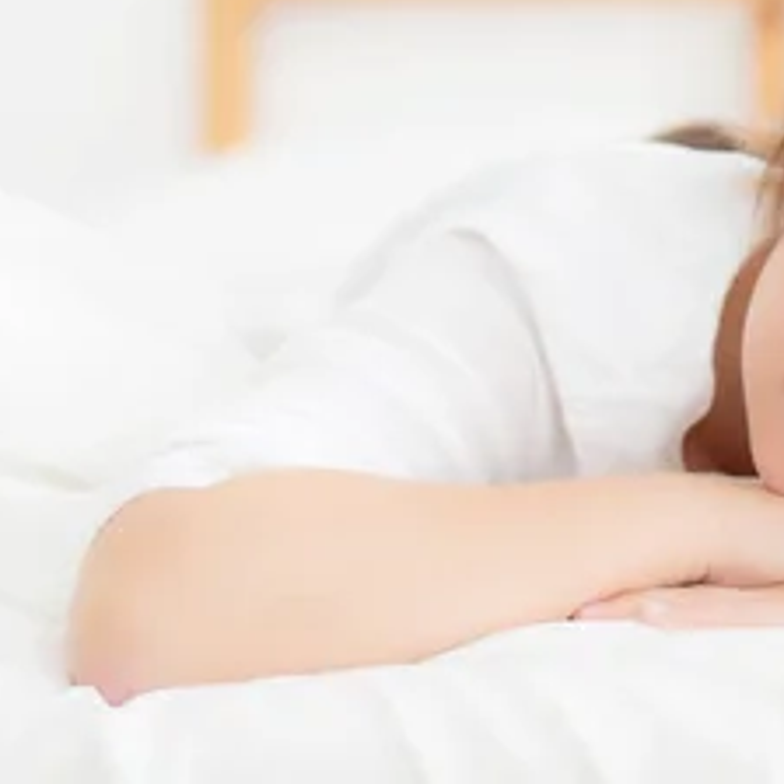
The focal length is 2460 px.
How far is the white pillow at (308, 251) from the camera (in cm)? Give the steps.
Opposite edges: (242, 349), (566, 126)
True size ≈ 28.1 cm
Size in pixels = √((566 − 242)² + (349 − 126)²) = 393 px
Distance = focal length × true size ÷ size in pixels = 2460 × 28.1 ÷ 393 = 175.9 cm
